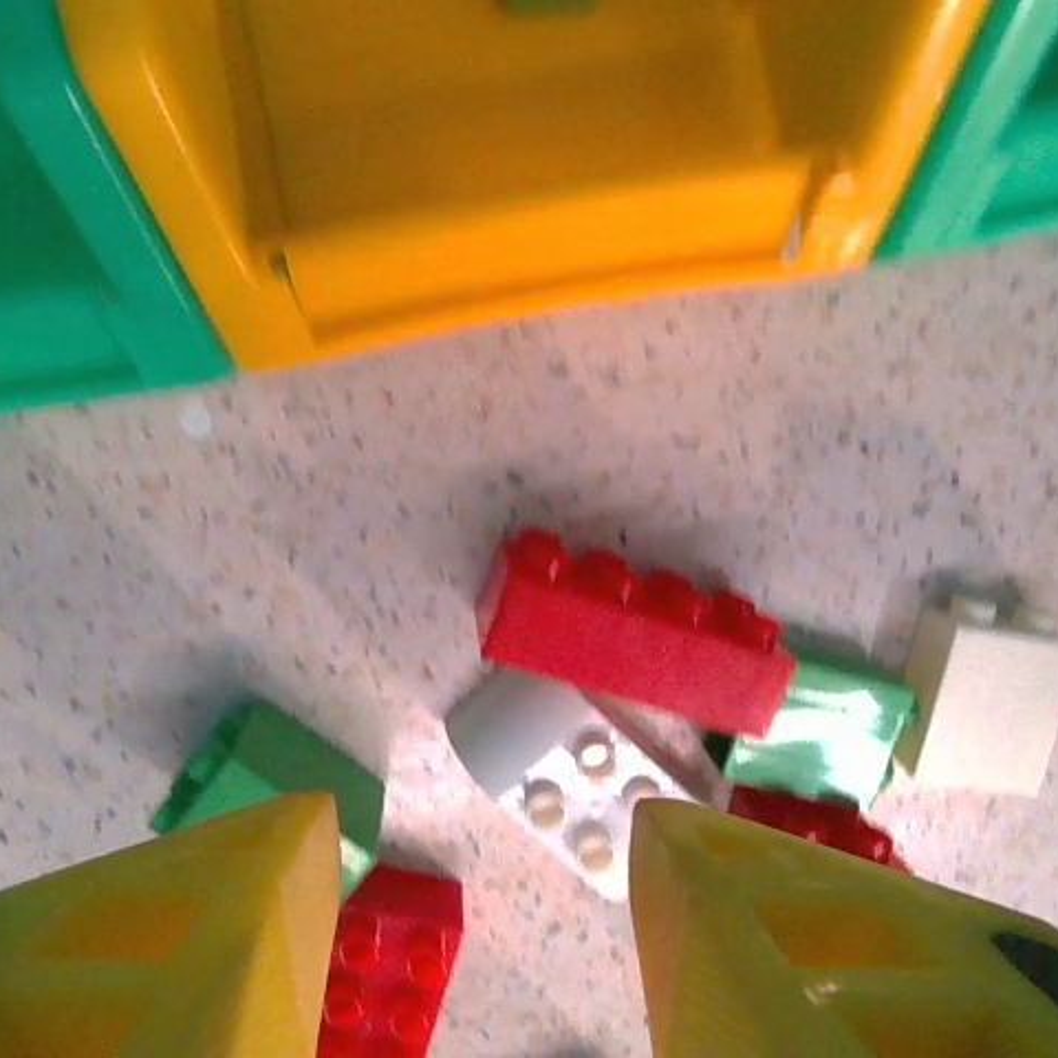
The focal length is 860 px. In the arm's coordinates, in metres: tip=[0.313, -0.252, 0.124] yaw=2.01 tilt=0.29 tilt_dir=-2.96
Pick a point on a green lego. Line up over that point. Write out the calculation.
Green lego: at (827, 748)
Going straight down, the gripper lands at: (450, 584)
Gap right in the image ~ 0.087 m
Gap up in the image ~ -0.038 m
Image right, in the arm's axes = (cos(yaw), sin(yaw)) = (cos(2.01), sin(2.01)) = (-0.425, 0.905)
Image up, in the arm's axes = (-sin(yaw), cos(yaw)) = (-0.905, -0.425)
Move = gap right * image right + gap up * image up = 0.087 * (-0.425, 0.905) + (-0.038) * (-0.905, -0.425) = (-0.003, 0.095) m
Goal = tip + move = (0.313, -0.252) + (-0.003, 0.095) = (0.310, -0.157) m
Distance to move = sqrt((-0.003)**2 + 0.095**2) = 0.095 m
Lined up to begin with (within 0.02 m)? 0.095 >= 0.02, so no
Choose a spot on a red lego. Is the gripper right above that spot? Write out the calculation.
Red lego: at (651, 640)
Going straight down, the gripper lands at: (450, 584)
Gap right in the image ~ 0.039 m
Gap up in the image ~ -0.005 m
Image right, in the arm's axes = (cos(yaw), sin(yaw)) = (cos(2.01), sin(2.01)) = (-0.425, 0.905)
Image up, in the arm's axes = (-sin(yaw), cos(yaw)) = (-0.905, -0.425)
Move = gap right * image right + gap up * image up = 0.039 * (-0.425, 0.905) + (-0.005) * (-0.905, -0.425) = (-0.012, 0.037) m
Goal = tip + move = (0.313, -0.252) + (-0.012, 0.037) = (0.301, -0.215) m
Distance to move = sqrt((-0.012)**2 + 0.037**2) = 0.039 m
Lined up (within 0.02 m)? 0.039 >= 0.02, so no
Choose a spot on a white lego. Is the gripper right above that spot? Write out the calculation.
White lego: at (992, 684)
Going straight down, the gripper lands at: (450, 584)
Gap right in the image ~ 0.124 m
Gap up in the image ~ -0.022 m
Image right, in the arm's axes = (cos(yaw), sin(yaw)) = (cos(2.01), sin(2.01)) = (-0.425, 0.905)
Image up, in the arm's axes = (-sin(yaw), cos(yaw)) = (-0.905, -0.425)
Move = gap right * image right + gap up * image up = 0.124 * (-0.425, 0.905) + (-0.022) * (-0.905, -0.425) = (-0.033, 0.122) m
Goal = tip + move = (0.313, -0.252) + (-0.033, 0.122) = (0.280, -0.130) m
Distance to move = sqrt((-0.033)**2 + 0.122**2) = 0.126 m
Lined up (within 0.02 m)? 0.126 >= 0.02, so no
